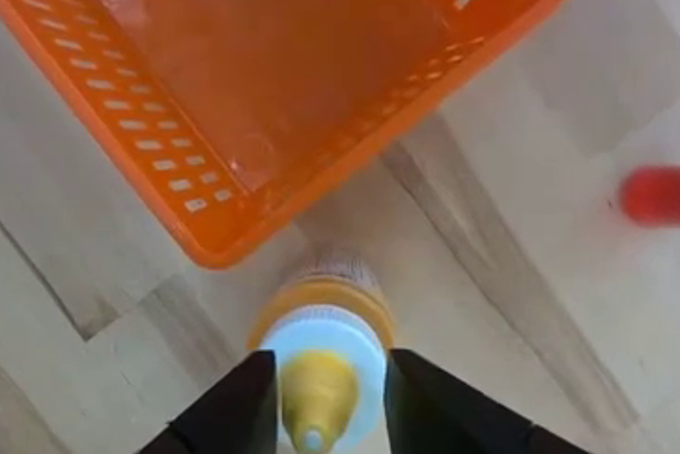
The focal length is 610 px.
Q1. With the orange basket at (245, 60) as the fixed target, is the yellow bottle at (324, 322) moved down or up in the image?
A1. up

Q2. depth check: moving the yellow bottle at (324, 322) to the orange basket at (245, 60), does it go closer to the camera or farther from it?
A2. farther

Q3. Would you say the claw sits to the left of the orange basket at (245, 60)?
A3. no

